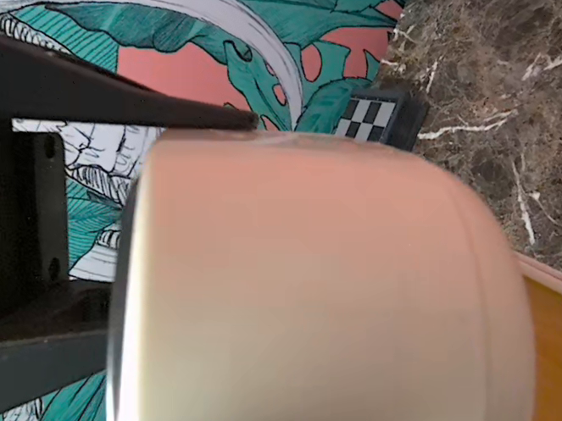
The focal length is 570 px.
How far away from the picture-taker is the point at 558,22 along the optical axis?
532 mm

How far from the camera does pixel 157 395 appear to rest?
0.252ft

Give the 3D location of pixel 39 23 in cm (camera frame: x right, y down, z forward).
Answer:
(-28.2, -20.4, 67.9)

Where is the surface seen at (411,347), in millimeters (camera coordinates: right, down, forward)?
(19, 18, 80)

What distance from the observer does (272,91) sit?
2.629 ft

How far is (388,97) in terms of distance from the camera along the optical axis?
67.4 centimetres

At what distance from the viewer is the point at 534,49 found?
1.790ft

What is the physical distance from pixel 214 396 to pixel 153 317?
0.50 inches

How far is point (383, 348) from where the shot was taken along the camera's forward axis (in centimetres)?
8.0

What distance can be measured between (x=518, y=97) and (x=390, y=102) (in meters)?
0.161

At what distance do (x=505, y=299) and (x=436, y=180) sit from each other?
0.072ft

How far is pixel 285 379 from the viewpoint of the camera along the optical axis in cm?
7.8

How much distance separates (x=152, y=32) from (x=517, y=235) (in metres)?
0.495

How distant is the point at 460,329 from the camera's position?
0.269 feet

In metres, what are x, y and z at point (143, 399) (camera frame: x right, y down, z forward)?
(-0.018, 0.023, 0.077)

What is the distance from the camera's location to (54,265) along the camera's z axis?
192 millimetres
